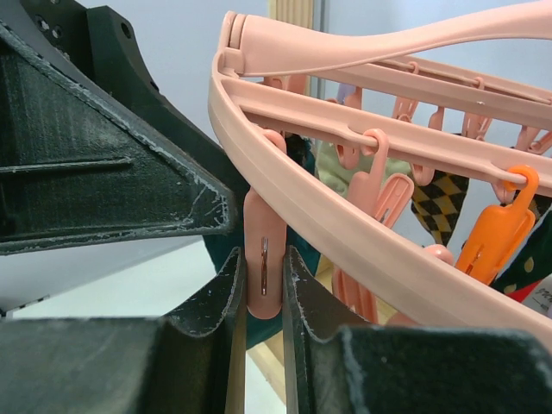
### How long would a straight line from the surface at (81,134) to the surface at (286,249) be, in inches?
3.2

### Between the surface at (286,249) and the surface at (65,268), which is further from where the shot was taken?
surface at (65,268)

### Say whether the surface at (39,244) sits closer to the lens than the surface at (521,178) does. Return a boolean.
True

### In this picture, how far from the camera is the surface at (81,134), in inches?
4.0

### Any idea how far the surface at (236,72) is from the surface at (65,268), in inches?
26.2

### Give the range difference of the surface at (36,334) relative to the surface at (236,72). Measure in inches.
-5.4

